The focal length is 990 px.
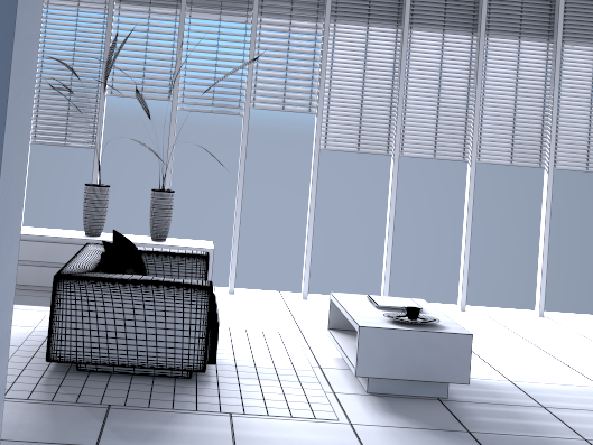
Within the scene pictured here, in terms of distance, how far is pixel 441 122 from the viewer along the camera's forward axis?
9107 millimetres

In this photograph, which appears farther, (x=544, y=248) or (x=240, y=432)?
(x=544, y=248)

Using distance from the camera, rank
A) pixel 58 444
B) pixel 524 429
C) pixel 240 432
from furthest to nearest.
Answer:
pixel 524 429
pixel 240 432
pixel 58 444

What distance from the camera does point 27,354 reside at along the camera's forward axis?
5.94 meters

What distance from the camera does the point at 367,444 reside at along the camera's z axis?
484cm

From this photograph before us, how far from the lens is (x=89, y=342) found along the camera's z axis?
5.53m

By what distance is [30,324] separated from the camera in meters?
6.82

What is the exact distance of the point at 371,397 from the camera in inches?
226

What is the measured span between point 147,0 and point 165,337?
434 cm

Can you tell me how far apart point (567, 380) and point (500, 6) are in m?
3.86

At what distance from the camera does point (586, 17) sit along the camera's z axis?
9.19m

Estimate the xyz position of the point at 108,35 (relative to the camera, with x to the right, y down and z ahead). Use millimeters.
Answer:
(-1675, -1655, 8606)

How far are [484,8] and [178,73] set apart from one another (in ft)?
9.37

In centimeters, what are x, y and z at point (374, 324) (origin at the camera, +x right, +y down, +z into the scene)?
(44, 57, 577)

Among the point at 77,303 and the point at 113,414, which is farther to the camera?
the point at 77,303

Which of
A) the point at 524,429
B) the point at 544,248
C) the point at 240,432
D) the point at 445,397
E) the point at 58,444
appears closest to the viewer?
the point at 58,444

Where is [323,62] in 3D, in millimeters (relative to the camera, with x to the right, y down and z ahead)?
(246, -1442, 8825)

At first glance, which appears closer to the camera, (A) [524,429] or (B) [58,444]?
(B) [58,444]

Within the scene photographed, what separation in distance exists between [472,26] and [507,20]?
334 mm

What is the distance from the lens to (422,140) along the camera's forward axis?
29.9 feet

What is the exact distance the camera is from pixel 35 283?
814cm

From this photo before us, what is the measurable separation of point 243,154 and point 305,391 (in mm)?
3524

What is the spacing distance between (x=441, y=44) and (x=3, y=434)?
19.3ft
